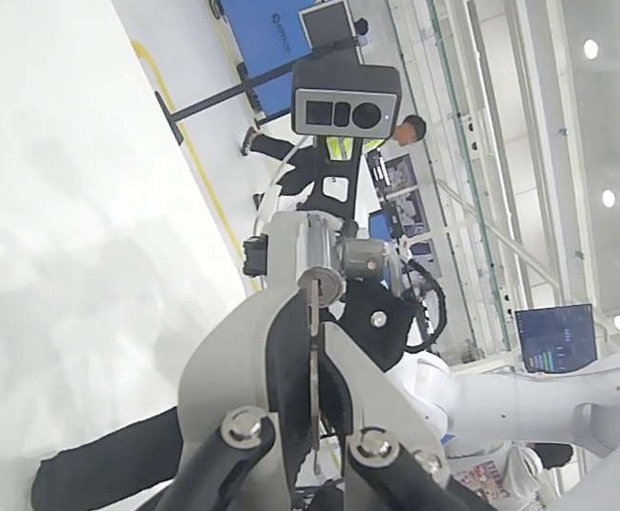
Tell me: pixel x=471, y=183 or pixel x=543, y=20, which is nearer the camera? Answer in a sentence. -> Weighing pixel x=471, y=183 against pixel x=543, y=20 for camera distance, the nearer is pixel x=543, y=20.
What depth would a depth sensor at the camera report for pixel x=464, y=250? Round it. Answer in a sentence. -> Relative to the camera, pixel x=464, y=250 sits at a depth of 18 feet.
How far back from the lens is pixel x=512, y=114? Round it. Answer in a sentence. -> The distance between the lens and pixel x=512, y=114 is 15 feet.
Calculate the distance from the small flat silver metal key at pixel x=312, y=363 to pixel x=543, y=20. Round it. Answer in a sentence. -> The real-world distance between the small flat silver metal key at pixel x=312, y=363 and pixel x=543, y=20 is approximately 16 feet.
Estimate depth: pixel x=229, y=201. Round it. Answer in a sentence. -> In this image, the depth of pixel x=229, y=201 is roughly 10 feet.
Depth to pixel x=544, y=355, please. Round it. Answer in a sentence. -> From where the picture was taken, pixel x=544, y=355 is about 10 feet away.
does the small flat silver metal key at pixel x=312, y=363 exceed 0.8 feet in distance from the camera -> No.
